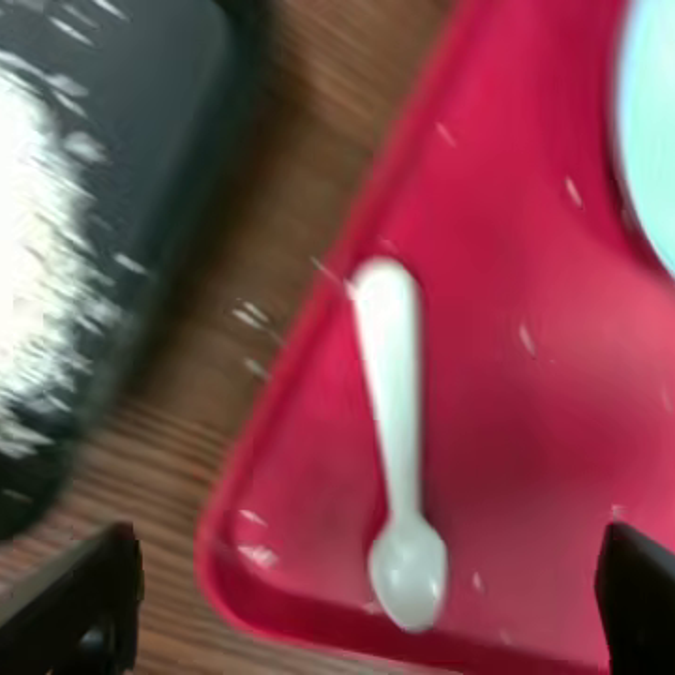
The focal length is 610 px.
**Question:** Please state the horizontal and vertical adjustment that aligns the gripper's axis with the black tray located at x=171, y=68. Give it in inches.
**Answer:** 2.4 inches to the left / 2.6 inches up.

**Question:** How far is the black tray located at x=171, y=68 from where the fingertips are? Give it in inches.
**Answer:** 6.2 inches.

